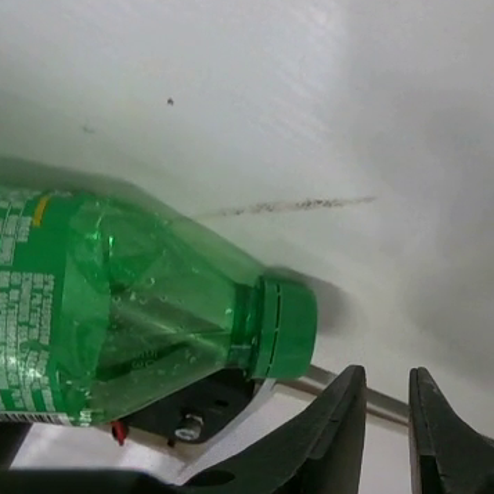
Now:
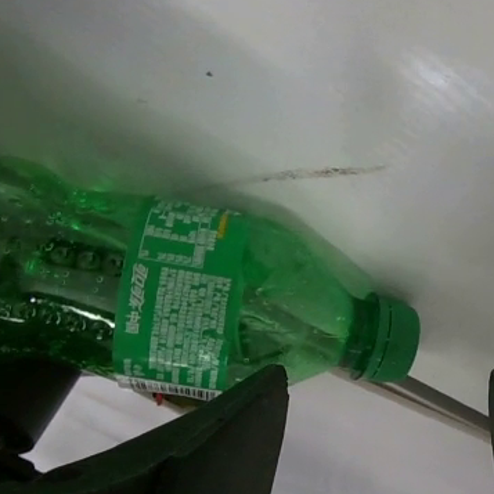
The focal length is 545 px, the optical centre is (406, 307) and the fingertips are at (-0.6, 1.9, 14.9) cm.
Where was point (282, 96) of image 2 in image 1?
[258, 126]
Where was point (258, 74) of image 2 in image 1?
[228, 102]
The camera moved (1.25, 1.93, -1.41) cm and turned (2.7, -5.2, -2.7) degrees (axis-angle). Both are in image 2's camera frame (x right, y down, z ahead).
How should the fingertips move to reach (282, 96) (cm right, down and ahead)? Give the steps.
In image 1: (258, 126)
Lens distortion: small
Corrected for the turn = (258, 126) rotated by (-2.7, 5.2, 2.7) degrees = (319, 152)
Shift in y = 152 - 96 = 56 px
Pixels from centre = 152 - 307 = -155 px
Depth = (focal length · move down - pixels from centre · move ahead) / shift = (545 · 1.93 - (-155) · (-1.41)) / 56 = (1051.85 - 218.55) / 56 = 833.3 / 56 = 14.9 cm
Right of the camera = (x - centre x) · depth / focal length = (282 - 406) · 14.9 / 545 = -3.4 cm
Down from the camera = (y - centre y) · depth / focal length = (96 - 307) · 14.9 / 545 = -5.8 cm
Offset = (right, down, depth) - fingertips = (-3.4, -5.8, 14.9) - (-0.6, 1.9, 14.9) = (-2.8, -7.7, 0.0) cm
Is that point where the fingertips would close? no
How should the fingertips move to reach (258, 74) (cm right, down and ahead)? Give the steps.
In image 1: (228, 102)
Lens distortion: small
Corrected for the turn = (228, 102) rotated by (-2.7, 5.2, 2.7) degrees = (292, 129)
Shift in y = 129 - 74 = 55 px
Pixels from centre = 129 - 307 = -178 px
Depth = (focal length · move down - pixels from centre · move ahead) / shift = (545 · 1.93 - (-178) · (-1.41)) / 55 = (1051.85 - 250.98) / 55 = 800.87 / 55 = 14.6 cm
Right of the camera = (x - centre x) · depth / focal length = (258 - 406) · 14.6 / 545 = -4.0 cm
Down from the camera = (y - centre y) · depth / focal length = (74 - 307) · 14.6 / 545 = -6.2 cm
Offset = (right, down, depth) - fingertips = (-4.0, -6.2, 14.6) - (-0.6, 1.9, 14.9) = (-3.4, -8.1, -0.3) cm
Is that point where the fingertips would close? no
